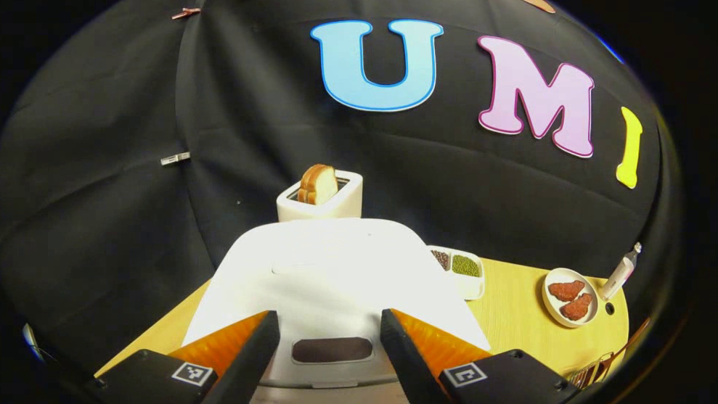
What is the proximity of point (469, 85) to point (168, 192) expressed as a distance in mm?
941

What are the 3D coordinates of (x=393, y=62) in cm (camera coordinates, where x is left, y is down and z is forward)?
(-9.0, -36.1, 43.9)

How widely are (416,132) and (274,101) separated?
1.226 feet

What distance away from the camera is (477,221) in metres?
0.562

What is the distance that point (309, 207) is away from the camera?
411 mm

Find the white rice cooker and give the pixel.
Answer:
(327, 273)

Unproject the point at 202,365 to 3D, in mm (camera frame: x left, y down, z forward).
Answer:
(66, 81, 59)

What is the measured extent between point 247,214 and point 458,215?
0.668m

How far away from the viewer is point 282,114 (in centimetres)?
55.5

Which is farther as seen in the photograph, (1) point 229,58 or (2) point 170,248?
(2) point 170,248

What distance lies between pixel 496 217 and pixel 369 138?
1.318 ft

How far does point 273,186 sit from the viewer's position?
0.669 meters

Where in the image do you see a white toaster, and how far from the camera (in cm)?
(321,212), 40.9 cm

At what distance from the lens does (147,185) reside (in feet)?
1.676

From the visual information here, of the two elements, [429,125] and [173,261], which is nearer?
[429,125]

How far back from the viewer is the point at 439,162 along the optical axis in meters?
0.525

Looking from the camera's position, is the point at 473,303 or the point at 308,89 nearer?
the point at 473,303

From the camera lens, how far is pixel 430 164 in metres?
0.533

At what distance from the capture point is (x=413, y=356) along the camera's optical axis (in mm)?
89
